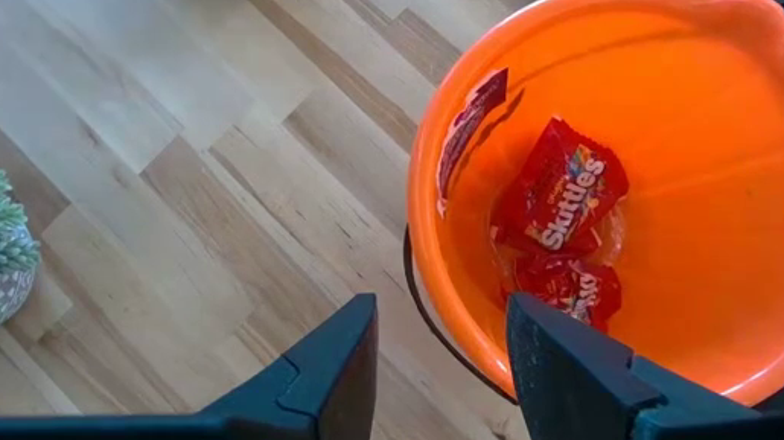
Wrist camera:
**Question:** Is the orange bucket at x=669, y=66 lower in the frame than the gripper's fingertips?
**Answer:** no

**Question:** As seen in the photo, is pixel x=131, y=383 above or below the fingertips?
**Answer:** below

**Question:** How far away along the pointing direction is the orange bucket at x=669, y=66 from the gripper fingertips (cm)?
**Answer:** 12.6 cm

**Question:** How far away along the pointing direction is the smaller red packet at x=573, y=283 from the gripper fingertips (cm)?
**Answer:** 15.7 cm

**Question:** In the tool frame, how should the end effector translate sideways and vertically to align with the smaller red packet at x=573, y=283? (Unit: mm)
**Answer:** 86 mm right and 73 mm down

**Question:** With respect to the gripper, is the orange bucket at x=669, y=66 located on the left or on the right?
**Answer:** right

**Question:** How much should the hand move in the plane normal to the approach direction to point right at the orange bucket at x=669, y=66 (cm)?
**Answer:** 10.4 cm right and 4.7 cm up

